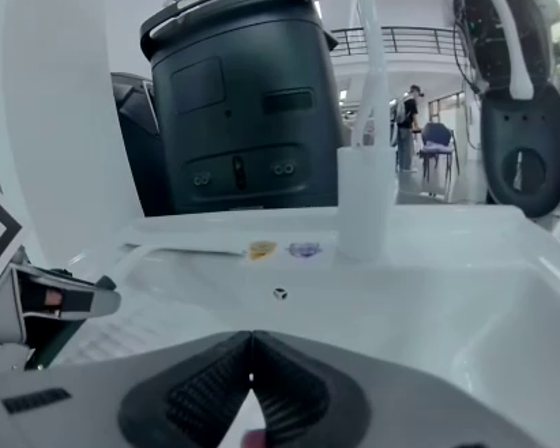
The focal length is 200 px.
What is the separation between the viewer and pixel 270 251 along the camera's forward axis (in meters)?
0.253

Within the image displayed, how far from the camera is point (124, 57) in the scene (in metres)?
0.646

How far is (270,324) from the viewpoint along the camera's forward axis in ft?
0.747

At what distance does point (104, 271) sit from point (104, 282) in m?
0.128

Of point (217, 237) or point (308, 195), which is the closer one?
point (217, 237)

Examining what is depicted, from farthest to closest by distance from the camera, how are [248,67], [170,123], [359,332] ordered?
[170,123]
[248,67]
[359,332]

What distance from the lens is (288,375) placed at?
0.073 metres

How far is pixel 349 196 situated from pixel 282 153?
0.329 m

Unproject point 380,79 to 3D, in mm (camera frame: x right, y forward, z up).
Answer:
(91, 152, 125)

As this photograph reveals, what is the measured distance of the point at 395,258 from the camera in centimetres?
19.9

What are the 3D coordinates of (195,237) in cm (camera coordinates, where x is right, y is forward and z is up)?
(-13.3, 30.7, -2.2)

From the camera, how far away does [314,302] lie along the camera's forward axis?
214 mm

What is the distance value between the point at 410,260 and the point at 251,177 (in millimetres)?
413

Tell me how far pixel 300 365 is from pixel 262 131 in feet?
1.611

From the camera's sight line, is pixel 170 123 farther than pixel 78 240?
Yes

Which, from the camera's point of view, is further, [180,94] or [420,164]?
[420,164]

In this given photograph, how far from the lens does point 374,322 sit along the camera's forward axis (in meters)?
0.196

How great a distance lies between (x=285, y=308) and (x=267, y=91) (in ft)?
1.513

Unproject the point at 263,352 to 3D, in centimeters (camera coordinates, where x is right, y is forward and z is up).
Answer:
(-0.7, 8.9, -6.1)

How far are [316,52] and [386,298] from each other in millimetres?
542

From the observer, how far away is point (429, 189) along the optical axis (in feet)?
6.893

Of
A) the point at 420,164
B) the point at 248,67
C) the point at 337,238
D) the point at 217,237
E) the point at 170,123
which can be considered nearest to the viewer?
the point at 337,238

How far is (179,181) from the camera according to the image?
1.833 feet
